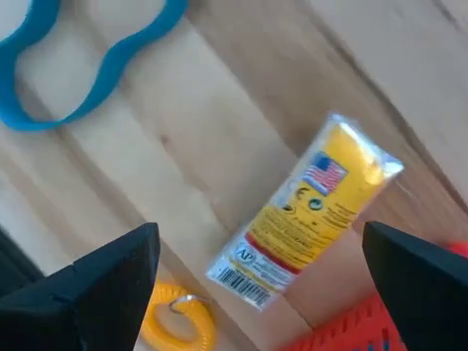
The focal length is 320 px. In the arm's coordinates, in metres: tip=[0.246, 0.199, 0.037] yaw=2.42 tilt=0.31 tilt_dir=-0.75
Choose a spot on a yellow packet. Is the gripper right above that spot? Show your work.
Yellow packet: at (303, 215)
Spot straight below the gripper: (281, 205)
Offset right in the picture ≈ 0.009 m
Offset up in the picture ≈ -0.003 m
Picture right, in the arm's axes = (cos(yaw), sin(yaw)) = (cos(2.42), sin(2.42)) = (-0.751, 0.661)
Picture up, in the arm's axes = (-sin(yaw), cos(yaw)) = (-0.661, -0.751)
Move = offset right × picture right + offset up × picture up = 0.009 × (-0.751, 0.661) + (-0.003) × (-0.661, -0.751) = (-0.005, 0.008) m
New position = tip + move = (0.246, 0.199) + (-0.005, 0.008) = (0.241, 0.207) m
Length of the move = √((-0.005)² + 0.008²) = 0.009 m
Lined up (within 0.02 m)? 0.009 < 0.02, so yes
